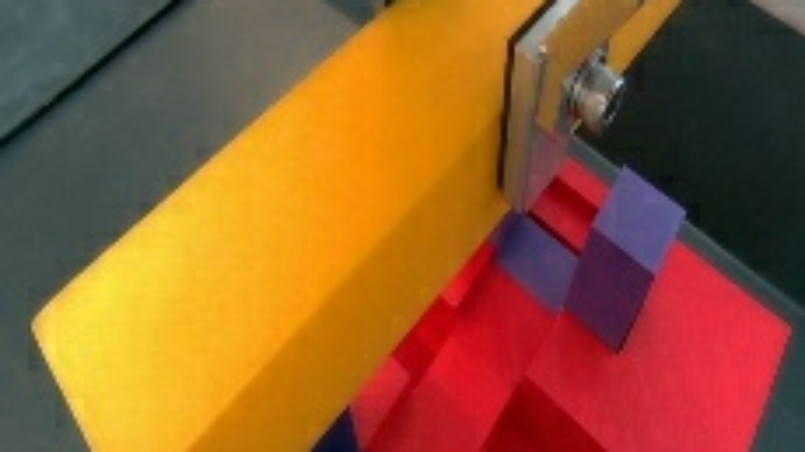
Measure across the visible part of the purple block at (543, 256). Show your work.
True span: about 2.6 cm
Opposite edges: (523, 283), (555, 242)
Span in the image = sqrt((555 - 523)^2 + (283 - 242)^2) = 52 px
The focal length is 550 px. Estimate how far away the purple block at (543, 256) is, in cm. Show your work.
Distance = focal length * true span / span in the image = 550 * 2.6 / 52 = 27.5 cm
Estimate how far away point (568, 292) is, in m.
0.261
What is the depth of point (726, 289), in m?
0.276
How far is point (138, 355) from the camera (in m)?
0.093
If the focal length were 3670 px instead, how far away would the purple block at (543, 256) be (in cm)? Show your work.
Distance = focal length * true span / span in the image = 3670 * 2.6 / 52 = 183.5 cm
